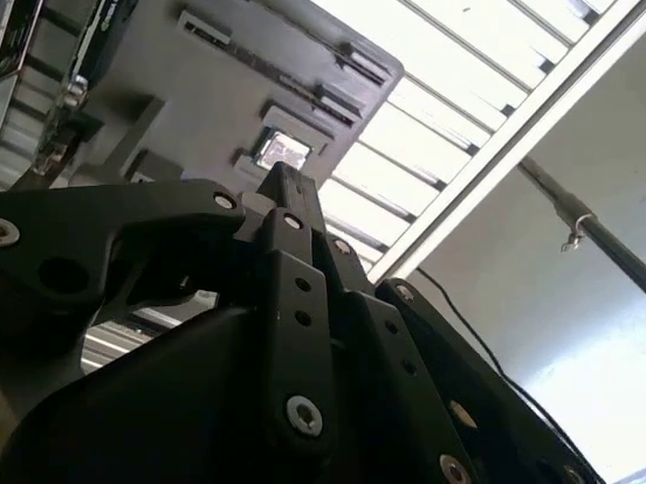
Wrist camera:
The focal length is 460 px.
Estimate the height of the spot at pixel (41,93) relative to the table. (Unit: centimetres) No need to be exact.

0

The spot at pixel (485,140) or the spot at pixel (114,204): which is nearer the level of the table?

spot at pixel (485,140)

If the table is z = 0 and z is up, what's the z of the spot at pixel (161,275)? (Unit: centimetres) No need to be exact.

27

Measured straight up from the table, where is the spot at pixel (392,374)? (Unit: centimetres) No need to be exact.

30

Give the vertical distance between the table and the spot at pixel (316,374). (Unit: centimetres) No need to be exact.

30

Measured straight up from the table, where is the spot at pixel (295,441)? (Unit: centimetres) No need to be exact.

31

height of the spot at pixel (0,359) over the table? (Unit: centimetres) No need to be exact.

30

